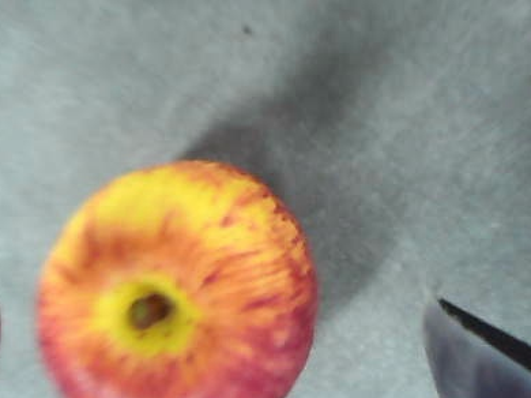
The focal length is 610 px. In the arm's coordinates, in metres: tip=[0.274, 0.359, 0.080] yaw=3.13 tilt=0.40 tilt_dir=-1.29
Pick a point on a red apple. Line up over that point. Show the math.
Red apple: at (176, 305)
Spot straight below the gripper: (220, 308)
Gap right in the picture ~ -0.011 m
Gap up in the picture ~ 0.000 m
Picture right, in the arm's axes = (cos(yaw), sin(yaw)) = (cos(3.13), sin(3.13)) = (-1.000, 0.012)
Picture up, in the arm's axes = (-sin(yaw), cos(yaw)) = (-0.012, -1.000)
Move = gap right * picture right + gap up * picture up = -0.011 * (-1.000, 0.012) + 0.000 * (-0.012, -1.000) = (0.011, 0.000) m
Target = tip + move = (0.274, 0.359) + (0.011, 0.000) = (0.285, 0.359) m
Length of the move = sqrt(0.011**2 + 0.000**2) = 0.011 m
Lined up already (within 0.02 m)? 0.011 < 0.02, so yes
